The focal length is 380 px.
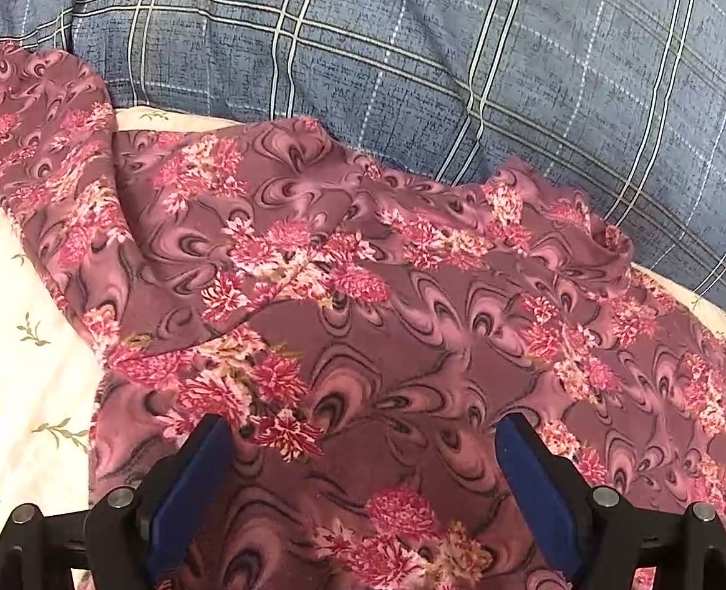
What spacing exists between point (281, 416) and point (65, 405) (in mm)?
90

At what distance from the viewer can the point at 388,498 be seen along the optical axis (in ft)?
0.401

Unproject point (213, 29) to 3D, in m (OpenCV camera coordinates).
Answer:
(-0.106, -0.189, 0.211)

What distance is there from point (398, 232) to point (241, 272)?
0.300ft

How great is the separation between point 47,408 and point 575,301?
290mm

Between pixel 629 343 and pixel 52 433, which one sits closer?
pixel 52 433

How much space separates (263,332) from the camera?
0.149 metres

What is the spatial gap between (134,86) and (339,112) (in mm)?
165

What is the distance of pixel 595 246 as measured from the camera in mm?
245

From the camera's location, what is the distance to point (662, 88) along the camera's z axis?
197 millimetres

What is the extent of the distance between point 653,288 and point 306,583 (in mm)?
310

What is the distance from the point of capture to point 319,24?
210mm

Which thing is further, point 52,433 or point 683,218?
point 683,218

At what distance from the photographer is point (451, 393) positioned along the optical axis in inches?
6.38

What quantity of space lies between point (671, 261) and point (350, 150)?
0.290 meters

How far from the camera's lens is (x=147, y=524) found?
0.196 feet

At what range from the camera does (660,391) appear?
7.54 inches

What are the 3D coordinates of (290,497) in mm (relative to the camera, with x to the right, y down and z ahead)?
(-24, 66, 114)

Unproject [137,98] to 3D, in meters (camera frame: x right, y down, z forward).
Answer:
(-0.174, -0.154, 0.233)

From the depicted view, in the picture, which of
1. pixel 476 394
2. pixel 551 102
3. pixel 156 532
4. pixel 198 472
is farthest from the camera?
pixel 551 102

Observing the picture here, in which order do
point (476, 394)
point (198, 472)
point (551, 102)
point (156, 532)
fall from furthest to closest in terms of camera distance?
point (551, 102)
point (476, 394)
point (198, 472)
point (156, 532)

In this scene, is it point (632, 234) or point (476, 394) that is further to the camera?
point (632, 234)

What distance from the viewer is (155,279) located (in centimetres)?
14.9
